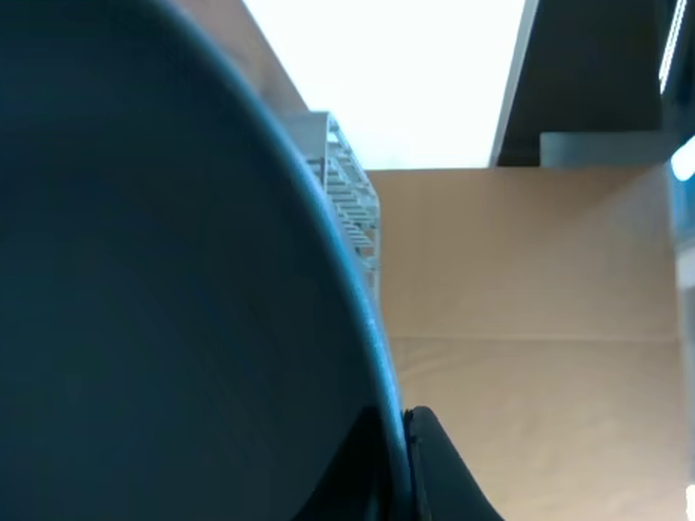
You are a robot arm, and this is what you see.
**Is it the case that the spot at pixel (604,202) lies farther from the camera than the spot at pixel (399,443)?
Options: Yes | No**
Yes

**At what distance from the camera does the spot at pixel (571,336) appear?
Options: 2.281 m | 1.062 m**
1.062 m

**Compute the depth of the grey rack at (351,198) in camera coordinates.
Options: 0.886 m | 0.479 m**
0.886 m

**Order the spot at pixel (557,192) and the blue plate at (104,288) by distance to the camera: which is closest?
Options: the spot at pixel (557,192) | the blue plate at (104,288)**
the blue plate at (104,288)

